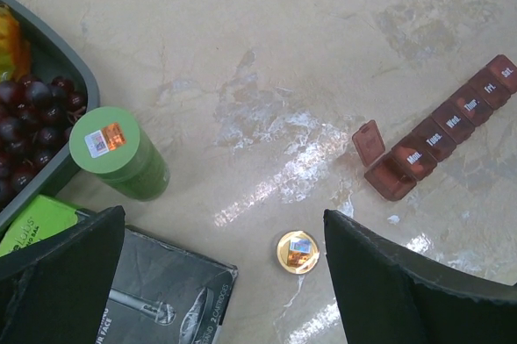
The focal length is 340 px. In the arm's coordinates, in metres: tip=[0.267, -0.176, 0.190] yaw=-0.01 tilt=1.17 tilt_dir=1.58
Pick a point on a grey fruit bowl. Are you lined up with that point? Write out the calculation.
Grey fruit bowl: at (79, 79)
Going straight down, the gripper lands at: (235, 249)
Error right in the image ≈ -0.147 m
Error up in the image ≈ 0.151 m
Image right, in the arm's axes = (cos(yaw), sin(yaw)) = (cos(-0.01), sin(-0.01)) = (1.000, -0.010)
Image up, in the arm's axes = (-sin(yaw), cos(yaw)) = (0.010, 1.000)
Move = error right × image right + error up × image up = -0.147 × (1.000, -0.010) + 0.151 × (0.010, 1.000) = (-0.145, 0.152) m
Goal = tip + move = (0.267, -0.176) + (-0.145, 0.152) = (0.122, -0.024) m
Length of the move = √((-0.145)² + 0.152²) = 0.210 m
Lined up (within 0.02 m)? 0.210 ≥ 0.02, so no
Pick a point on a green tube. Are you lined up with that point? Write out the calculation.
Green tube: at (118, 154)
Going straight down, the gripper lands at: (235, 249)
Error right in the image ≈ -0.077 m
Error up in the image ≈ 0.054 m
Image right, in the arm's axes = (cos(yaw), sin(yaw)) = (cos(-0.01), sin(-0.01)) = (1.000, -0.010)
Image up, in the arm's axes = (-sin(yaw), cos(yaw)) = (0.010, 1.000)
Move = error right × image right + error up × image up = -0.077 × (1.000, -0.010) + 0.054 × (0.010, 1.000) = (-0.076, 0.055) m
Goal = tip + move = (0.267, -0.176) + (-0.076, 0.055) = (0.191, -0.121) m
Length of the move = √((-0.076)² + 0.055²) = 0.094 m
Lined up (within 0.02 m)? 0.094 ≥ 0.02, so no
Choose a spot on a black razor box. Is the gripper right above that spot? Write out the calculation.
Black razor box: at (161, 307)
Going straight down, the gripper lands at: (235, 249)
Error right in the image ≈ -0.053 m
Error up in the image ≈ -0.046 m
Image right, in the arm's axes = (cos(yaw), sin(yaw)) = (cos(-0.01), sin(-0.01)) = (1.000, -0.010)
Image up, in the arm's axes = (-sin(yaw), cos(yaw)) = (0.010, 1.000)
Move = error right × image right + error up × image up = -0.053 × (1.000, -0.010) + (-0.046) × (0.010, 1.000) = (-0.053, -0.045) m
Goal = tip + move = (0.267, -0.176) + (-0.053, -0.045) = (0.214, -0.221) m
Length of the move = √((-0.053)² + (-0.045)²) = 0.070 m
Lined up (within 0.02 m)? 0.070 ≥ 0.02, so no
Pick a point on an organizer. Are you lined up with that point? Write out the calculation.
Organizer: at (442, 123)
Going straight down, the gripper lands at: (235, 249)
Error right in the image ≈ 0.200 m
Error up in the image ≈ 0.117 m
Image right, in the arm's axes = (cos(yaw), sin(yaw)) = (cos(-0.01), sin(-0.01)) = (1.000, -0.010)
Image up, in the arm's axes = (-sin(yaw), cos(yaw)) = (0.010, 1.000)
Move = error right × image right + error up × image up = 0.200 × (1.000, -0.010) + 0.117 × (0.010, 1.000) = (0.201, 0.115) m
Goal = tip + move = (0.267, -0.176) + (0.201, 0.115) = (0.468, -0.061) m
Length of the move = √(0.201² + 0.115²) = 0.232 m
Lined up (within 0.02 m)? 0.232 ≥ 0.02, so no
